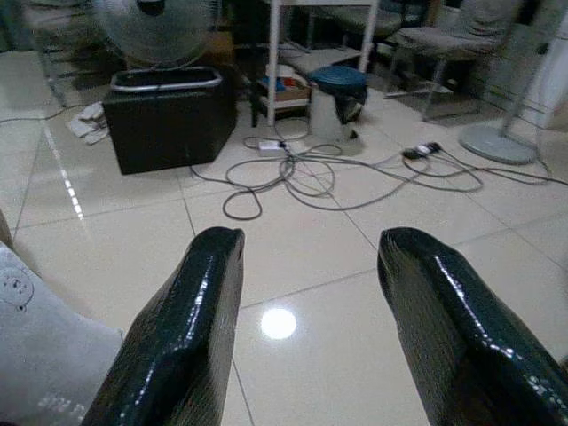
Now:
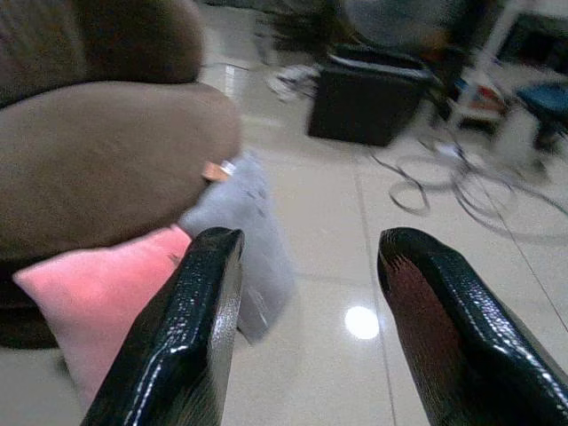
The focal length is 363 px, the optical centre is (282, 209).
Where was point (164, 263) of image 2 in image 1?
out of view
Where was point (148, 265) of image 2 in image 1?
out of view
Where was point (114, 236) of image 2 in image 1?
out of view
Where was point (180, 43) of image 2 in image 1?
out of view
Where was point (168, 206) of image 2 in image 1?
out of view
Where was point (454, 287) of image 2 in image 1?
on the gripper
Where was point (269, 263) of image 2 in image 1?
[56, 356]
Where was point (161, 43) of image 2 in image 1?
out of view
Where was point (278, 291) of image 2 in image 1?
[85, 380]
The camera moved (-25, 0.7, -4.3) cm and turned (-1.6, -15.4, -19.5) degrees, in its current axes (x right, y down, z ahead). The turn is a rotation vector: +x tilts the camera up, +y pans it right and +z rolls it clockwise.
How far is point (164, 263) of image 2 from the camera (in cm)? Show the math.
Match in image 1: out of view, so can't triangulate
Depth by eye ~ 61.0 cm
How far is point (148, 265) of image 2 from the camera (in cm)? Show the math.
Match in image 1: out of view, so can't triangulate
Depth by eye ~ 59.5 cm
